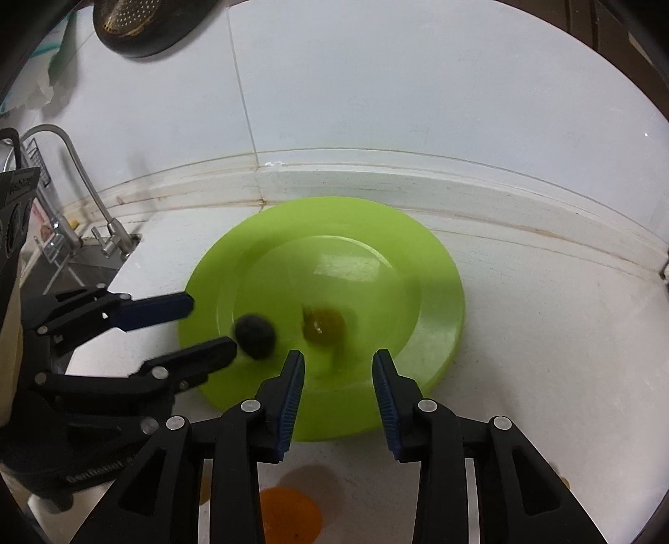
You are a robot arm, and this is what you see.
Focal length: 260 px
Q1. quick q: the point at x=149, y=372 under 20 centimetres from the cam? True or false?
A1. true

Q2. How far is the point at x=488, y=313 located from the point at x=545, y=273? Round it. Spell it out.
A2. ten centimetres

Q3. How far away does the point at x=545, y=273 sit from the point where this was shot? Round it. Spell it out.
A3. twenty centimetres

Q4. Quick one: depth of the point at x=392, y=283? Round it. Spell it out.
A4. nineteen centimetres

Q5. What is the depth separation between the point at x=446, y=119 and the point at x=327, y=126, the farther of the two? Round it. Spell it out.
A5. three centimetres

